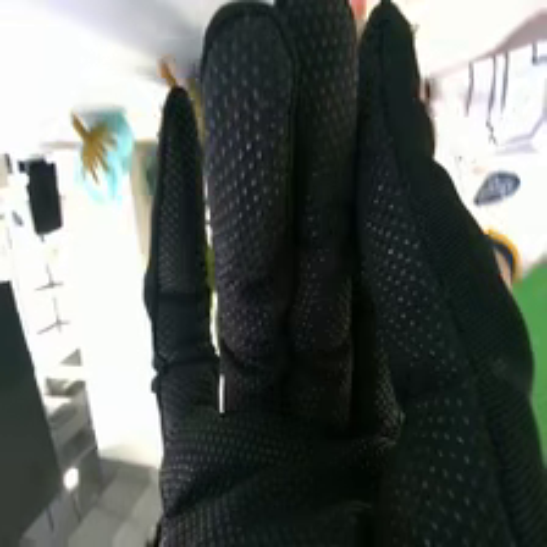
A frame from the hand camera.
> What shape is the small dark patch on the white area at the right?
It is roughly oval.
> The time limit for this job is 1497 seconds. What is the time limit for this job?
1497 seconds
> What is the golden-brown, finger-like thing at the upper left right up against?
A light blue, blurry thing
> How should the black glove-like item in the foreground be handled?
Grip it gently and avoid snagging or pulling its mesh fabric.
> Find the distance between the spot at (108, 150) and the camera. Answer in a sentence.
It's 0.15 m away.
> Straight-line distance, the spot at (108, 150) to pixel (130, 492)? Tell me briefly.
Looks like 2.93 m.
